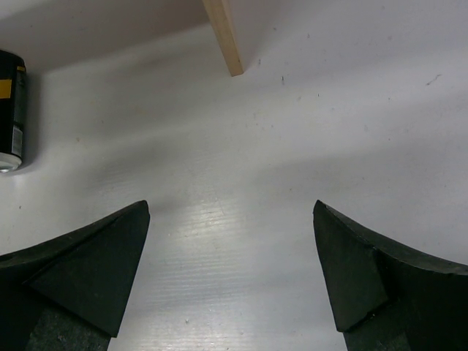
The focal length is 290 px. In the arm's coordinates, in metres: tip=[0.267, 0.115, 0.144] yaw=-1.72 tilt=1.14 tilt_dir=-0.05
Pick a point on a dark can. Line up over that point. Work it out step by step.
Dark can: pixel (11, 110)
Where the gripper would land: (267, 228)
Error right in the picture: about -0.297 m
Error up in the picture: about 0.138 m
Picture right, in the arm's axes = (cos(yaw), sin(yaw)) = (cos(-1.72), sin(-1.72)) = (-0.149, -0.989)
Picture up, in the arm's axes = (-sin(yaw), cos(yaw)) = (0.989, -0.149)
Move = error right * picture right + error up * picture up = -0.297 * (-0.149, -0.989) + 0.138 * (0.989, -0.149) = (0.181, 0.273) m
Goal = tip + move = (0.267, 0.115) + (0.181, 0.273) = (0.448, 0.388) m
Length of the move = sqrt(0.181^2 + 0.273^2) = 0.328 m
Already lined up (within 0.02 m)? 0.328 >= 0.02, so no
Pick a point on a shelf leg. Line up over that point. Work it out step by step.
Shelf leg: pixel (222, 36)
Where the gripper would land: (267, 228)
Error right in the picture: about -0.029 m
Error up in the picture: about 0.173 m
Picture right, in the arm's axes = (cos(yaw), sin(yaw)) = (cos(-1.72), sin(-1.72)) = (-0.149, -0.989)
Picture up, in the arm's axes = (-sin(yaw), cos(yaw)) = (0.989, -0.149)
Move = error right * picture right + error up * picture up = -0.029 * (-0.149, -0.989) + 0.173 * (0.989, -0.149) = (0.175, 0.003) m
Goal = tip + move = (0.267, 0.115) + (0.175, 0.003) = (0.442, 0.118) m
Length of the move = sqrt(0.175^2 + 0.003^2) = 0.175 m
Already lined up (within 0.02 m)? 0.175 >= 0.02, so no
